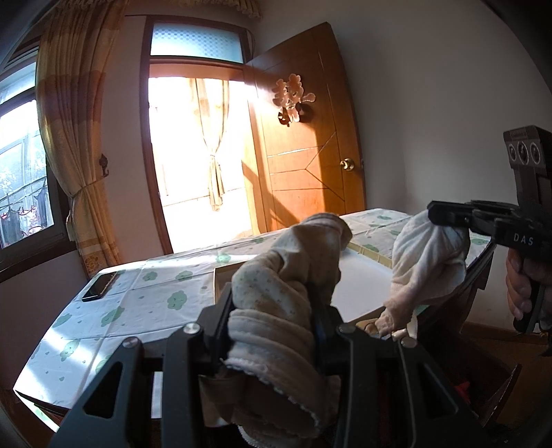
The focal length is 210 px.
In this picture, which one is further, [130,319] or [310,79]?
[310,79]

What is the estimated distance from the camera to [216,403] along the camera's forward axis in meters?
0.06

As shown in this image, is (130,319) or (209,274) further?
(209,274)

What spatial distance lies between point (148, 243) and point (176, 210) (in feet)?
5.46

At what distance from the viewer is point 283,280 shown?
9.7cm

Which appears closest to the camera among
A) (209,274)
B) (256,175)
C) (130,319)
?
(130,319)

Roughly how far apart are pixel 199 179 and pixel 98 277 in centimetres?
242.0

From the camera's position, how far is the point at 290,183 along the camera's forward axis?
1.26 m

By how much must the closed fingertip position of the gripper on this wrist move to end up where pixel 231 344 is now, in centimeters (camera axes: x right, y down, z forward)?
(-1.5, 0.7, -5.8)

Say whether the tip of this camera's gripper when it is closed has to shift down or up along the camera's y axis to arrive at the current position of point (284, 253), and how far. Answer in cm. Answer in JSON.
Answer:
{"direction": "up", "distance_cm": 2.6}

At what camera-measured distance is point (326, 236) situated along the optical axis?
0.12m

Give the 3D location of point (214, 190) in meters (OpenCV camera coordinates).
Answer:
(-0.772, -0.635, 2.813)

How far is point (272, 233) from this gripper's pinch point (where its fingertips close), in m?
0.60

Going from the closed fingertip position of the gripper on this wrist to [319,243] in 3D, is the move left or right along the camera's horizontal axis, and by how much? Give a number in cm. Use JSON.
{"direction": "right", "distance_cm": 2.8}

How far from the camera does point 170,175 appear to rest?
2.43 metres

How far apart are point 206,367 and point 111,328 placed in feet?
1.19

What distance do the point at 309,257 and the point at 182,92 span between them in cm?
315.6

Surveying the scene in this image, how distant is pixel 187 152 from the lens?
2.52 metres

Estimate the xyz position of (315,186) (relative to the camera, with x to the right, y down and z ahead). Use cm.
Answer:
(25.1, -27.4, 114.5)

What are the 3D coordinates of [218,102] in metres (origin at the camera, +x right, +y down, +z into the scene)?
(-0.768, -1.968, 2.590)

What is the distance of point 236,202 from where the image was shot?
3117 millimetres

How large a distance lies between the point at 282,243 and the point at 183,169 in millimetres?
2832

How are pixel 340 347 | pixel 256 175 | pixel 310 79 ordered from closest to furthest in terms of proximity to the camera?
1. pixel 340 347
2. pixel 310 79
3. pixel 256 175

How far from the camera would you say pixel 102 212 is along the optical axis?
783 mm

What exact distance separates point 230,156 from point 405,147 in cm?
257.9

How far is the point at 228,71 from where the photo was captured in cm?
127.3
